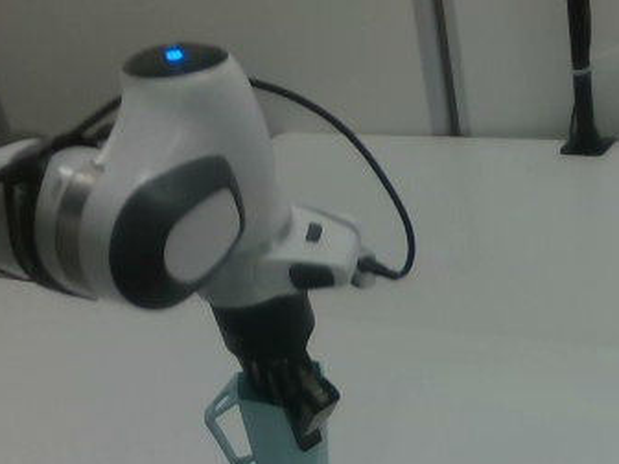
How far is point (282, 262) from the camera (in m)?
0.796
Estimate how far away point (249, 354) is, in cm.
85.9
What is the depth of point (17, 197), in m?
0.715
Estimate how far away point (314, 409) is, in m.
0.873
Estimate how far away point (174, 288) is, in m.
0.710
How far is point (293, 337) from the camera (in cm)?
85.7
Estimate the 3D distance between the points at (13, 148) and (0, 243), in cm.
6.8
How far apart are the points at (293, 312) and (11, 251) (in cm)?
21.0
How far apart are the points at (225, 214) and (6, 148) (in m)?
0.159
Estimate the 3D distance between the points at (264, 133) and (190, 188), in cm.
9.2
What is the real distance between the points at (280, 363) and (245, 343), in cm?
3.9
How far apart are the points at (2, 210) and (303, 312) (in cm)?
23.2
